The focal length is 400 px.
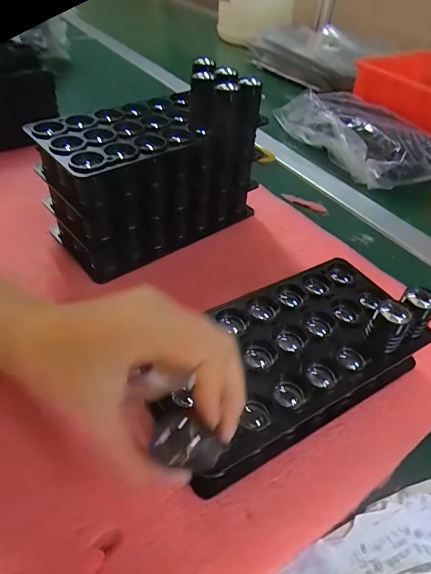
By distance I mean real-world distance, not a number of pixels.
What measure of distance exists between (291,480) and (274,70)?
0.843 m

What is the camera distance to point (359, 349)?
0.271 meters

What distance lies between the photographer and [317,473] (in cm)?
24.6

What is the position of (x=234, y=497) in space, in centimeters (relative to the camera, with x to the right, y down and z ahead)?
(1.1, 12.4, 23.4)

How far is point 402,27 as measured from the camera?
1183 mm

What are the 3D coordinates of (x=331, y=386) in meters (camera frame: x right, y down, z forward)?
(0.074, 0.063, 0.253)

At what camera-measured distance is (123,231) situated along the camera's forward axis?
34.4 cm

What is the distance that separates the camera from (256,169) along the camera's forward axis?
1.820 ft

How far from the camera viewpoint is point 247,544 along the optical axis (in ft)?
0.712

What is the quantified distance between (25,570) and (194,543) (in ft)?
0.283

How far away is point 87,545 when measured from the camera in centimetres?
21.4

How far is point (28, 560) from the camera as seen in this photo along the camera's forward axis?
8.08 inches

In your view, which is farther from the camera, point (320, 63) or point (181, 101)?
point (320, 63)

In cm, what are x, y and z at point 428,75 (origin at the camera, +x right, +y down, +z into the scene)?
(42.6, -42.5, 79.8)

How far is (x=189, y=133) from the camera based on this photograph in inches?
13.41

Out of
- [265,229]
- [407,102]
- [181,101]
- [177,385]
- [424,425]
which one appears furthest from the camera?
[407,102]

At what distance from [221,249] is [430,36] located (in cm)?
131.2

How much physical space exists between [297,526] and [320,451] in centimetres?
4.9

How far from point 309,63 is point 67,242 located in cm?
67.1

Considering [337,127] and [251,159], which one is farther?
[337,127]

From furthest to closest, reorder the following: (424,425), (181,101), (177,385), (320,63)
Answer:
(320,63)
(181,101)
(424,425)
(177,385)

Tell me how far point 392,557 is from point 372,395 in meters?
0.098

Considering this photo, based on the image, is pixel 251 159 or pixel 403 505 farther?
pixel 251 159
